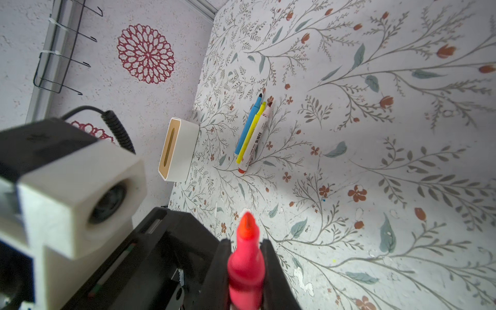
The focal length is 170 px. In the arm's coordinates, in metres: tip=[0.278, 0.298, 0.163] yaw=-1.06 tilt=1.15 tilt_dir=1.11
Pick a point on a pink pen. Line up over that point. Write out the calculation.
Pink pen: pixel (245, 265)
Where the gripper would land: (353, 237)
Error right in the picture ≈ 0.025 m, after correcting for the viewing angle (in raw pixels, the point is left of the landing spot)
Error up in the picture ≈ -0.002 m
Picture right, in the arm's axes = (cos(yaw), sin(yaw)) = (cos(-1.06), sin(-1.06)) = (0.489, -0.872)
Picture up, in the arm's axes = (-sin(yaw), cos(yaw)) = (0.872, 0.489)
Move = error right * picture right + error up * picture up = 0.025 * (0.489, -0.872) + (-0.002) * (0.872, 0.489) = (0.010, -0.023) m
Target = tip + move = (0.278, 0.298) + (0.010, -0.023) = (0.288, 0.275) m
Length of the move = sqrt(0.010^2 + (-0.023)^2) = 0.025 m
Already lined up (within 0.02 m)? 0.025 >= 0.02, so no
